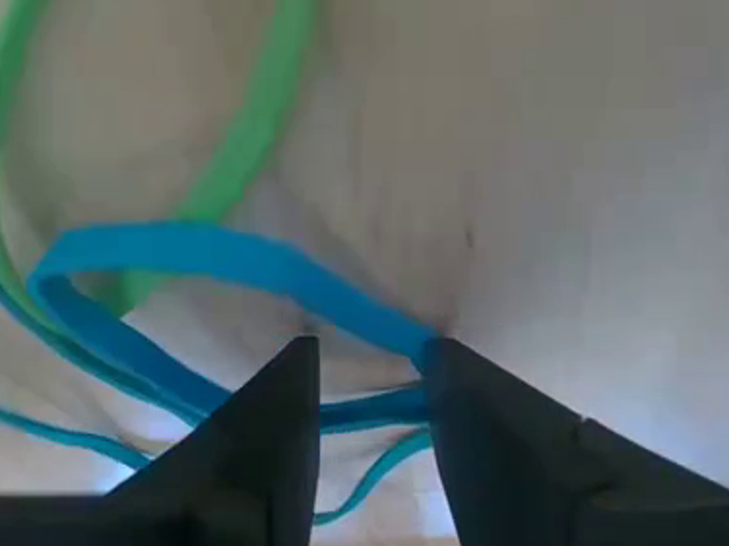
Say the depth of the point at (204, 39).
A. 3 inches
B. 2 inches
B. 2 inches
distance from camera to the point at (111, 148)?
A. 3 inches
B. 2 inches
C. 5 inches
A. 3 inches
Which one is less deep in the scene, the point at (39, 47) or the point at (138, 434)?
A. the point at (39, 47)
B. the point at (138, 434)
A. the point at (39, 47)
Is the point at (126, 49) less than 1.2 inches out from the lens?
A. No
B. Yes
A. No
